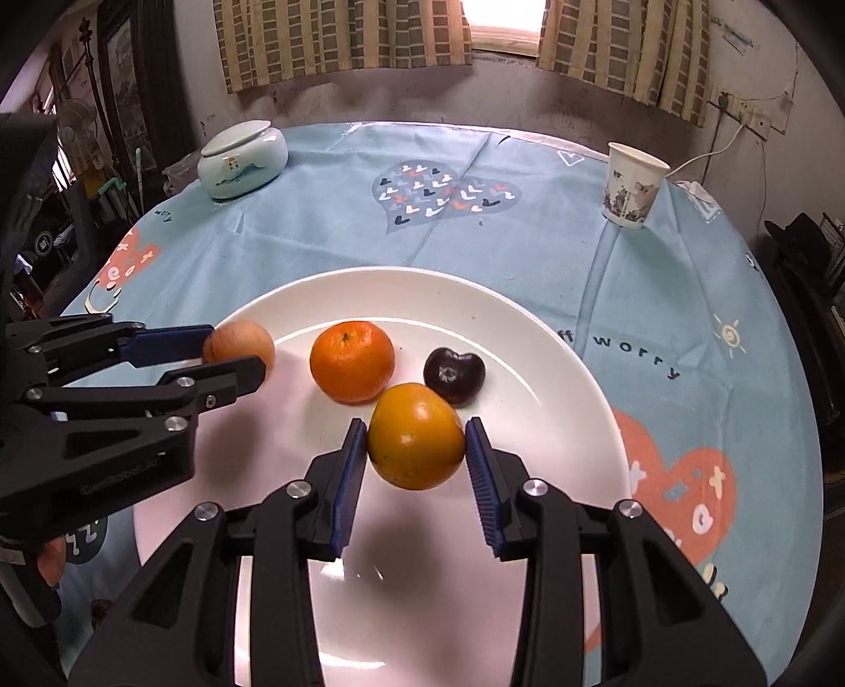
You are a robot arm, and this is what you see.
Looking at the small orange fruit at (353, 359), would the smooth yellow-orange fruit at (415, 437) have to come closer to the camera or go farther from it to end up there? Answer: farther
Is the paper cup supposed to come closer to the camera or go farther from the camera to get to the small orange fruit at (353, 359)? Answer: closer
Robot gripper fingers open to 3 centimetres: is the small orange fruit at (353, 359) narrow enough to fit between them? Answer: no
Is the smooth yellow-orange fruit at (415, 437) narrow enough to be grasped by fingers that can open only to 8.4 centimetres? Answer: yes
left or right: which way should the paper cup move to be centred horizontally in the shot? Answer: left
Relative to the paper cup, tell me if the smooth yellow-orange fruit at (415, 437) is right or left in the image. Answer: left
